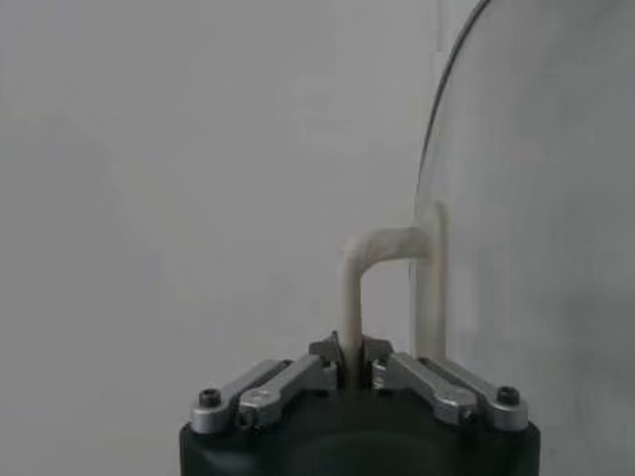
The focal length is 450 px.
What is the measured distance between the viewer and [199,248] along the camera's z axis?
525 mm

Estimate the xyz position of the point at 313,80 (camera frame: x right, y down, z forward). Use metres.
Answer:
(-0.005, -0.185, 0.530)

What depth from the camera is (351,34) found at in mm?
530

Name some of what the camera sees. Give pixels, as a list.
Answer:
- glass (595,232)
- handle (354,295)

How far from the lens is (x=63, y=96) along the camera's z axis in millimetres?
500

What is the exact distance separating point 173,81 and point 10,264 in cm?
27.1

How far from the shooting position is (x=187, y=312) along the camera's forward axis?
0.52 m

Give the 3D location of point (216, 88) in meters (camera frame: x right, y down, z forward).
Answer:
(-0.117, -0.172, 0.521)

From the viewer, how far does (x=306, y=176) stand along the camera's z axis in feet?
1.75

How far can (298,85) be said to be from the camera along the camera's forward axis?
0.53 m

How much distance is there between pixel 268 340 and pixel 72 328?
0.22 m

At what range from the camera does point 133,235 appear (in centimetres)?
51.2

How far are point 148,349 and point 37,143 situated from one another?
0.26 metres

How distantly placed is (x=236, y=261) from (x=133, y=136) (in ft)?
0.60

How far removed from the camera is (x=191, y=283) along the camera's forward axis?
0.52 metres
